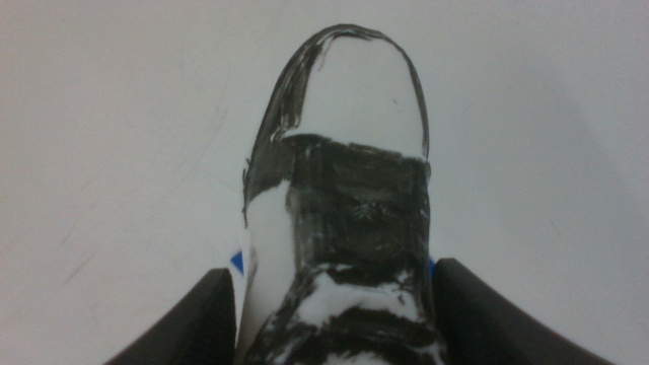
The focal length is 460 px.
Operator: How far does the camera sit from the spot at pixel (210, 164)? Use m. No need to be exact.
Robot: Its depth is about 0.25 meters.
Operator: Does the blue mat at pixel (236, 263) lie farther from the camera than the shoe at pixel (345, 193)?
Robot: Yes
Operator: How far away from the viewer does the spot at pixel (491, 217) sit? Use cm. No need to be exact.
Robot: I'd say 29 centimeters.
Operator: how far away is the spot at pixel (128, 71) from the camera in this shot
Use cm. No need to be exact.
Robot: 24 centimeters, roughly.
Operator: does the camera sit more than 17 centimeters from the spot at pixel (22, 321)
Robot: Yes
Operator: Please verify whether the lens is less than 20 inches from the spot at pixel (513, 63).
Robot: Yes
